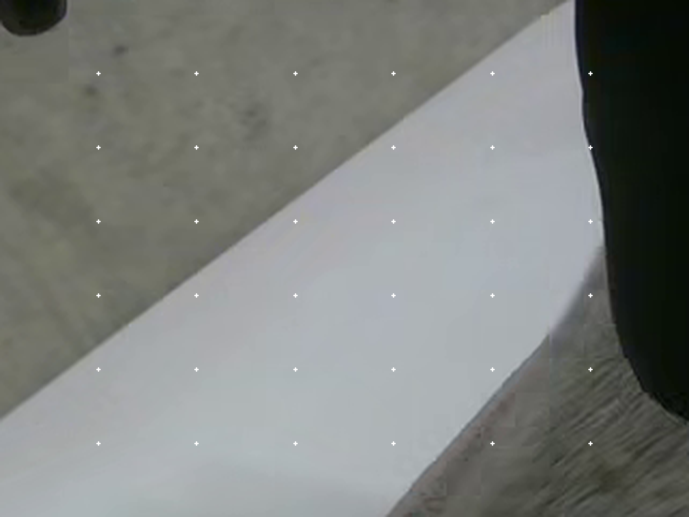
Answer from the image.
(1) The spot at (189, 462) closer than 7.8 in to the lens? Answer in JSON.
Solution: {"value": false}
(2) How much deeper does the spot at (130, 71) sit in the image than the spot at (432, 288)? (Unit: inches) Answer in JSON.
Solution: {"value_in": 8}
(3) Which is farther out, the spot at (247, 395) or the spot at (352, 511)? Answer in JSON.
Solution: {"value": "spot at (247, 395)"}
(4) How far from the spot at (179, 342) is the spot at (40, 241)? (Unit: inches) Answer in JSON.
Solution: {"value_in": 5}
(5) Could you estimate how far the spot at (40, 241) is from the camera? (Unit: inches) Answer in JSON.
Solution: {"value_in": 22}
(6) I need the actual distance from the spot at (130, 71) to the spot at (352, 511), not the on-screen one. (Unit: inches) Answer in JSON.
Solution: {"value_in": 17}
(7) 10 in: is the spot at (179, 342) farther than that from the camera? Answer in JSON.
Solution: {"value": true}
